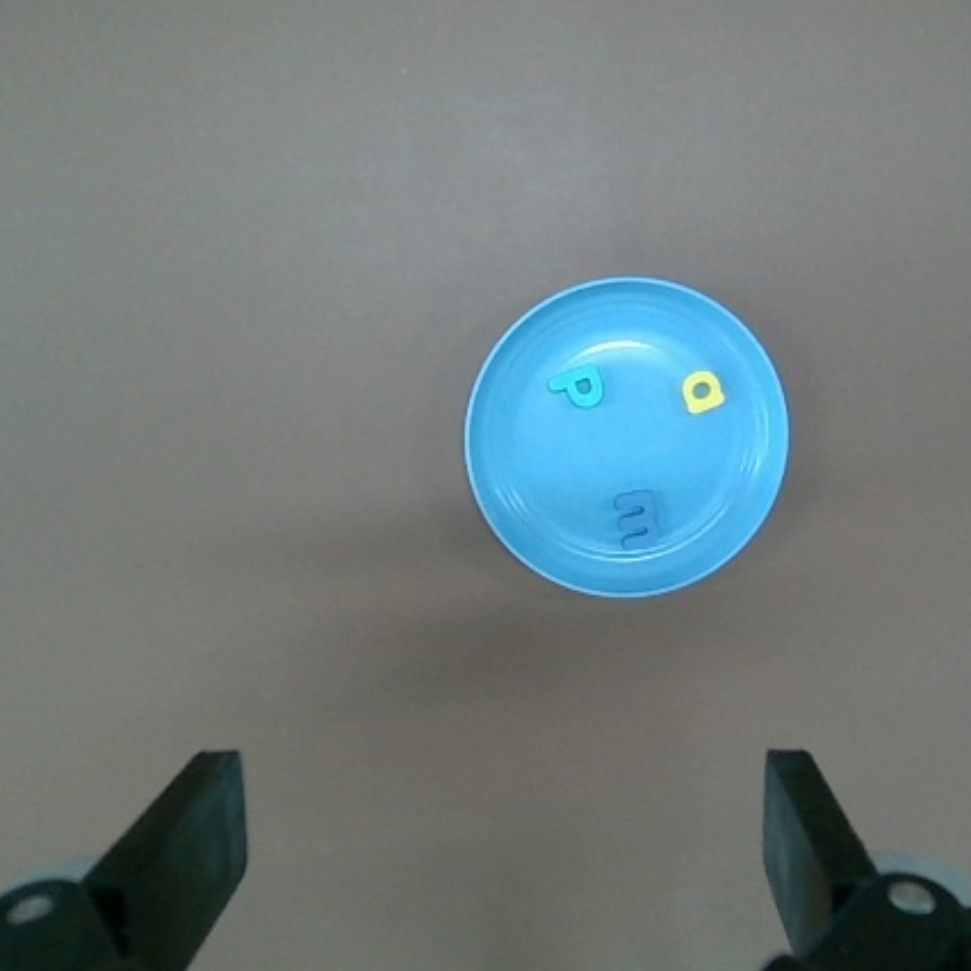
**Question:** Is the gripper currently to the right of the blue plate at pixel (630, 420), so that it must move left?
**Answer:** no

**Question:** What is the remaining forward travel for the fingers to reach the blue plate at pixel (630, 420)? I need it in cm.
**Answer:** 39.5

**Question:** in my own camera frame should I move up or down so I'm pointing straight at the blue plate at pixel (630, 420)
**Answer:** up

